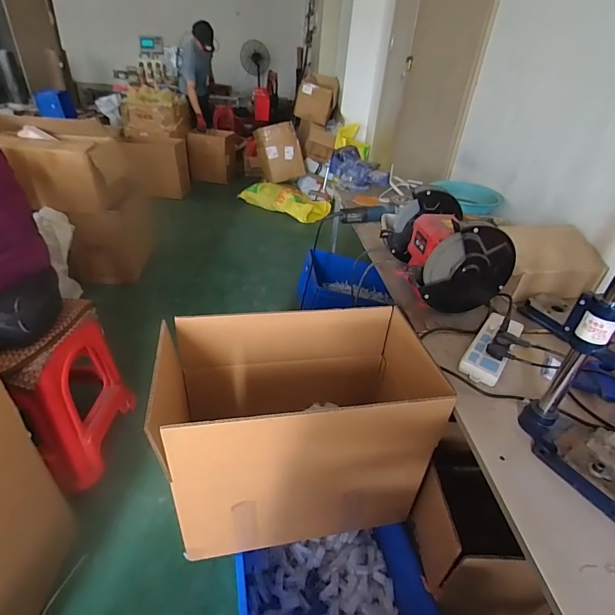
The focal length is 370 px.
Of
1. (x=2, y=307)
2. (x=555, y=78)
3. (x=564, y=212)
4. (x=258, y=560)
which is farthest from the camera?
(x=555, y=78)

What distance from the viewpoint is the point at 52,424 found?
3.606 feet

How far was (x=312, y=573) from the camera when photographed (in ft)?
3.362

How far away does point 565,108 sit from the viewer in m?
1.272

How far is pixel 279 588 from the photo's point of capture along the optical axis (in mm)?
1016

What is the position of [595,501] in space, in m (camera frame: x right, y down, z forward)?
(0.446, 0.301, 0.579)

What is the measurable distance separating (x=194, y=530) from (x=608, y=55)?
5.679 feet

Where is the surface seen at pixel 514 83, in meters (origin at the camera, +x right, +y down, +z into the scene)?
(0.845, -0.913, 1.526)

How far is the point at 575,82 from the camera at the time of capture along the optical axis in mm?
1249

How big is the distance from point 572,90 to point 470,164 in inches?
21.83

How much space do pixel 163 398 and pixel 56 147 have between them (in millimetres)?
1817

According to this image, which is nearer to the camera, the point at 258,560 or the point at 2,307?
the point at 2,307

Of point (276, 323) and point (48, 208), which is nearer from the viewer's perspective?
point (276, 323)

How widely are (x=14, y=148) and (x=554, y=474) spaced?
250.2 centimetres

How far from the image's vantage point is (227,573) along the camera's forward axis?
1.031 metres

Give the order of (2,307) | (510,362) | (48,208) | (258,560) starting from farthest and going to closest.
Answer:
(48,208), (258,560), (2,307), (510,362)

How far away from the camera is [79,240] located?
7.215ft

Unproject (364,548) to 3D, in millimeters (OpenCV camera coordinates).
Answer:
(162, 690, 1071)

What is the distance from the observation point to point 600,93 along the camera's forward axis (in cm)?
113.5

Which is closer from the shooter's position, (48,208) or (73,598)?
(73,598)

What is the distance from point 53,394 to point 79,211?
4.636 ft

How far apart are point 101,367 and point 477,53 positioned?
83.37 inches

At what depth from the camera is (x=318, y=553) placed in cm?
103.2
